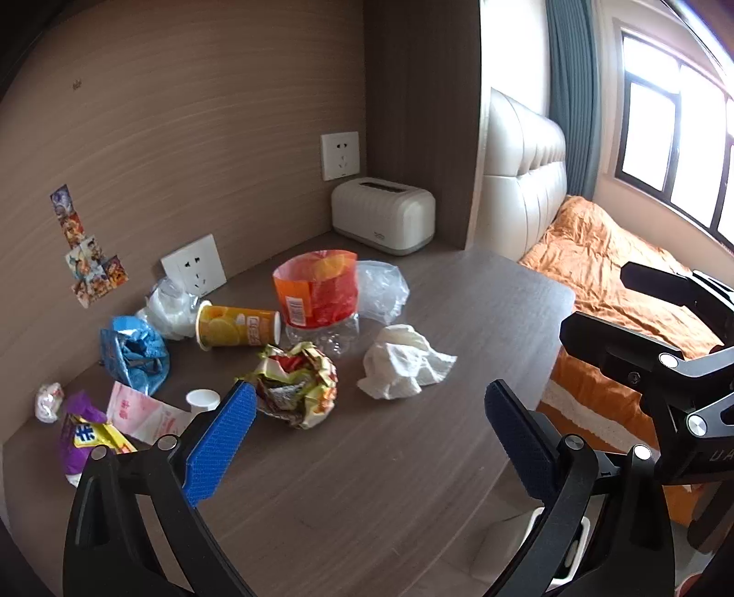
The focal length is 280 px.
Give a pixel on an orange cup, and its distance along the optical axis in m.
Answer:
(239, 327), 0.274 m

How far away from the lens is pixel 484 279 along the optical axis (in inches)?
15.58

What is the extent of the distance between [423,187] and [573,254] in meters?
1.005

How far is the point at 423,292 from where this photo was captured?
0.373 metres

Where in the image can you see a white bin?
(514, 544)

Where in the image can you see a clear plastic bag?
[381,287]

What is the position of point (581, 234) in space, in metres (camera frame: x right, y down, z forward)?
(1.129, -0.381, 1.135)

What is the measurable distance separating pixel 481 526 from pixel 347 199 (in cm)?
104.8

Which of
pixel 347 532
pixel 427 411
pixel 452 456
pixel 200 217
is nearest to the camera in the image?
pixel 347 532

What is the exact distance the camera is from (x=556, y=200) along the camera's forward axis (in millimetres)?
1196

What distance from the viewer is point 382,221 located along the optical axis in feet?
1.373

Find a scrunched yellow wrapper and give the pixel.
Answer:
(298,386)

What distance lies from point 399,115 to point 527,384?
0.455 m

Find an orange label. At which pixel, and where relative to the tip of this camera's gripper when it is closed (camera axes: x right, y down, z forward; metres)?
(319, 289), offset (-0.039, -0.050, 0.103)

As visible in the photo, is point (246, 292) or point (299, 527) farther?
point (246, 292)

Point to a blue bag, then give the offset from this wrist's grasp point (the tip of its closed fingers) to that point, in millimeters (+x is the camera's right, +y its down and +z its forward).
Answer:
(133, 354), offset (-241, 14, 85)

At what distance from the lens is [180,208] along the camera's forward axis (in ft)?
0.994

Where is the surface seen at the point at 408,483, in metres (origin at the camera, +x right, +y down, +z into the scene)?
(0.032, 0.136, 0.187)

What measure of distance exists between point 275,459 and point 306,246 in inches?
14.30

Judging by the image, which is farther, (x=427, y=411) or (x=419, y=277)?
(x=419, y=277)

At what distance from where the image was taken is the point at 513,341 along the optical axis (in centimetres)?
29.8

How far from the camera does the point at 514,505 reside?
72.3 centimetres

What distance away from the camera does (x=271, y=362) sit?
0.210 m
